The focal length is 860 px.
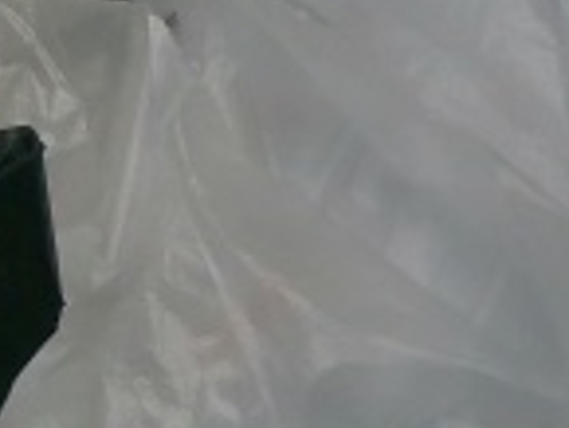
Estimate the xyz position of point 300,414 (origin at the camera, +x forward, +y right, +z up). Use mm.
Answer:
(166, 4, -37)

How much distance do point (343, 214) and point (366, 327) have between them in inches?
1.32

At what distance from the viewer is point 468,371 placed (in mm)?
162

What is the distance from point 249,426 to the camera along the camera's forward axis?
16.8 centimetres

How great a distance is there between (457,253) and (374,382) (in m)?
0.036

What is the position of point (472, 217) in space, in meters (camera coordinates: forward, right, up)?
(0.191, 0.043, -0.001)

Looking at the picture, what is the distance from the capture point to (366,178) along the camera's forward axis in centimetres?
20.6

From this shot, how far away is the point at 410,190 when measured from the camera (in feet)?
0.660

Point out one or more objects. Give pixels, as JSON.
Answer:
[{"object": "bag", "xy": [315, 170]}]

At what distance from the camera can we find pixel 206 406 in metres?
0.173

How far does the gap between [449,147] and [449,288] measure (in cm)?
4.1

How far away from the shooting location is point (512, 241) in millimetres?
184

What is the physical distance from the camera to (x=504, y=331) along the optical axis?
16.7 cm

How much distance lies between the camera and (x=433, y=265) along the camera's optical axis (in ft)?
0.604

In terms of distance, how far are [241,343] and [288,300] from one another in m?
0.015
